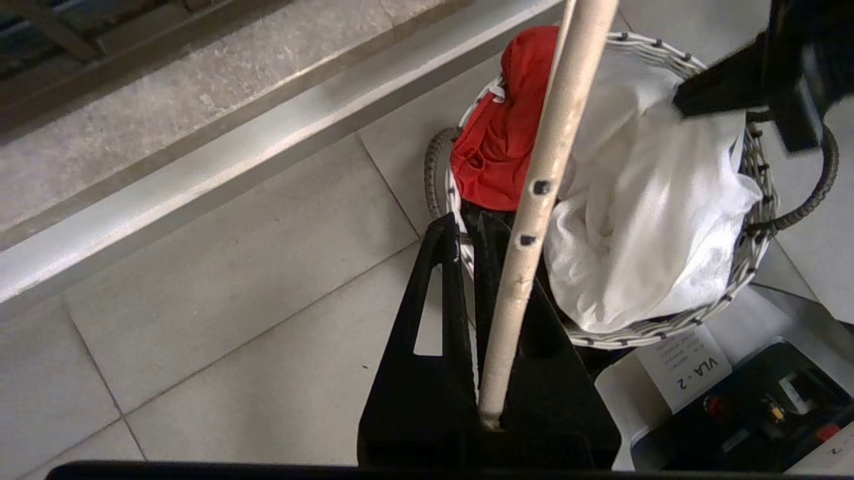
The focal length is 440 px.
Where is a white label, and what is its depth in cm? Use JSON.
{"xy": [686, 364], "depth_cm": 55.4}
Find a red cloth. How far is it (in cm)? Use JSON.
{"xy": [490, 154], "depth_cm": 47.8}
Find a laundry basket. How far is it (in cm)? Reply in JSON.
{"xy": [644, 332], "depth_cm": 47.7}
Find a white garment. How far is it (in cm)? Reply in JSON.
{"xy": [656, 197], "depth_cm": 41.8}
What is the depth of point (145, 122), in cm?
52.3
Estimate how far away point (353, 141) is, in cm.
81.6
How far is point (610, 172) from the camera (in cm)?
42.7
